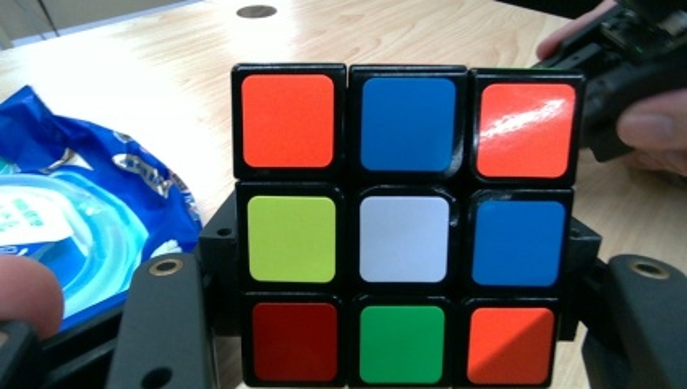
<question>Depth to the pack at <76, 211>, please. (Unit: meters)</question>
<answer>About 0.169 meters.</answer>
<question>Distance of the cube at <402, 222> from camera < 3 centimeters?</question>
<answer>no</answer>
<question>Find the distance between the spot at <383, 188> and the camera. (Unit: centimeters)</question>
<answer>Looks like 6.6 centimeters.</answer>
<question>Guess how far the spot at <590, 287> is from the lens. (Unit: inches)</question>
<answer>It's about 2.8 inches away.</answer>
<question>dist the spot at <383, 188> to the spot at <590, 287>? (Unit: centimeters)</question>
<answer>4.7 centimeters or so.</answer>
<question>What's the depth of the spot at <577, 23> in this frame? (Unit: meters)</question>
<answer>Approximately 0.200 meters.</answer>
